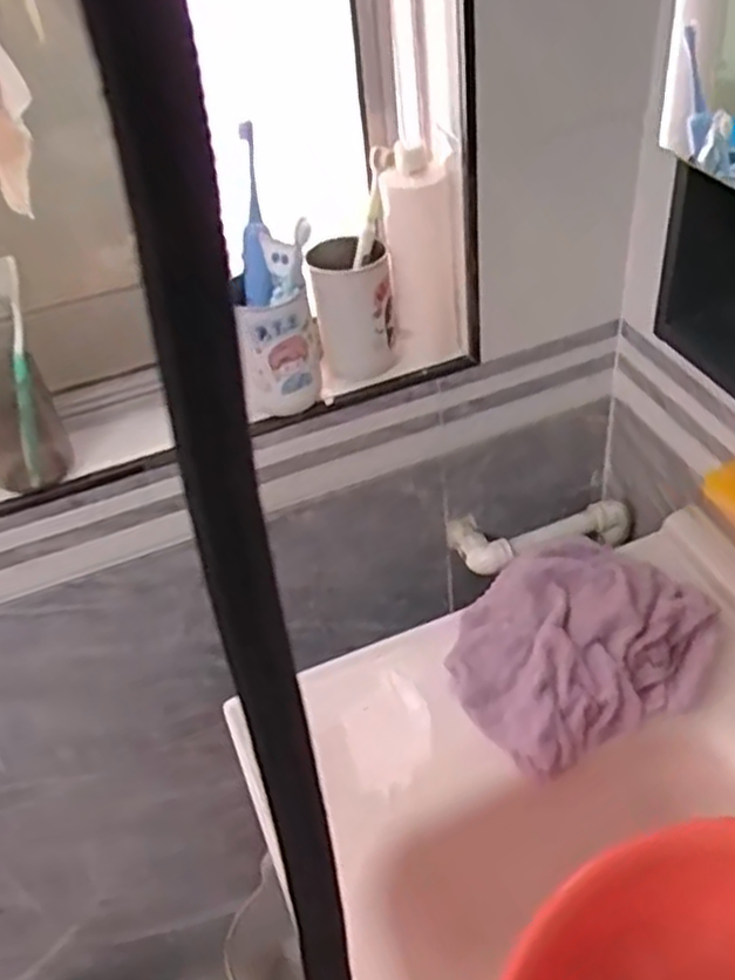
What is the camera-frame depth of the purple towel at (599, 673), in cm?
79.7
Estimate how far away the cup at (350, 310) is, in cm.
85.1
